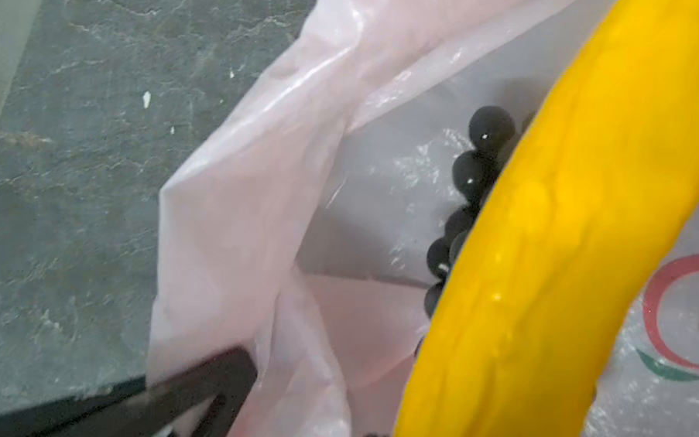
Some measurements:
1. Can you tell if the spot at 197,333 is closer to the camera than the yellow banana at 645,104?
No
